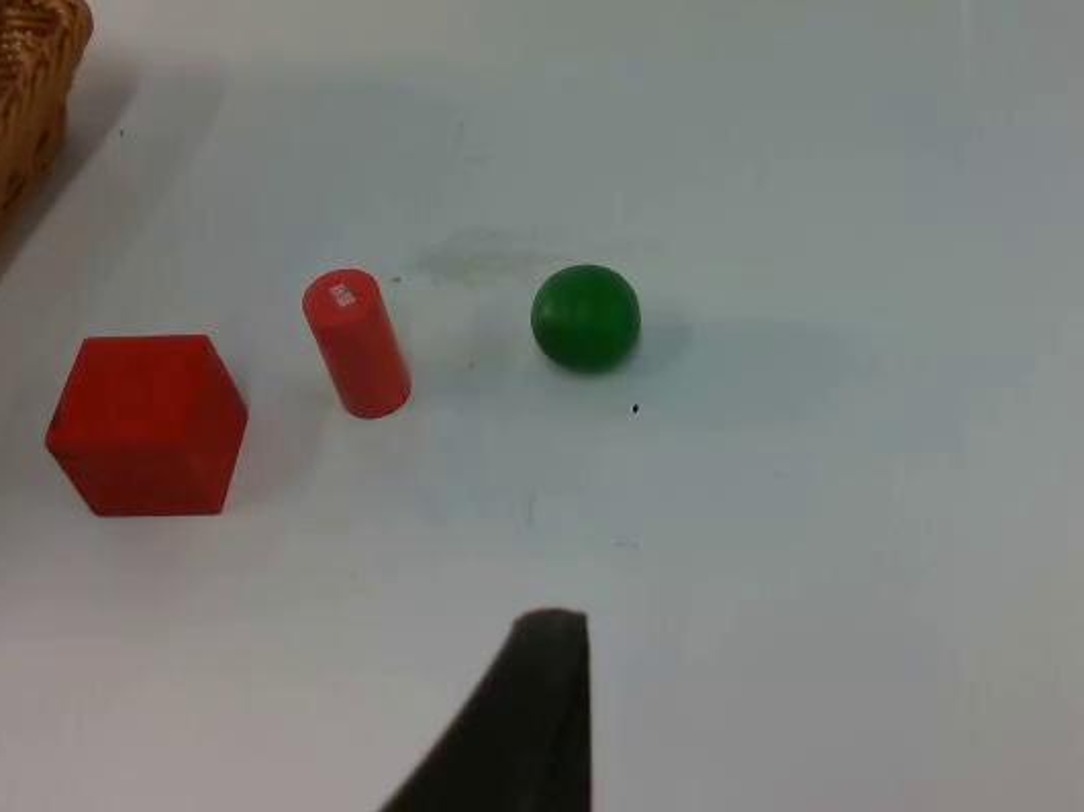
If the red cube at (145, 429) and the red cylinder at (346, 313) swapped places, which one would move rightward in the picture, the red cube at (145, 429) or the red cylinder at (346, 313)?
Answer: The red cube.
Say the basket at (41, 25) is blown rightward. Does it drift toward the middle or the edge of the image?
Answer: The middle.
Setting something down next to the red cube at (145, 429) but not between the green ball and the red cube at (145, 429), which side of the red cube at (145, 429) should it go, left or right?
Answer: Left.
Which side of the green ball, right or left from the camera's view, is nearer to the red cylinder at (346, 313) for a hand to reach in?
Answer: Left.
If y grows downward from the top of the photo, does the red cube at (145, 429) have a bigger y than the green ball?
Answer: Yes.
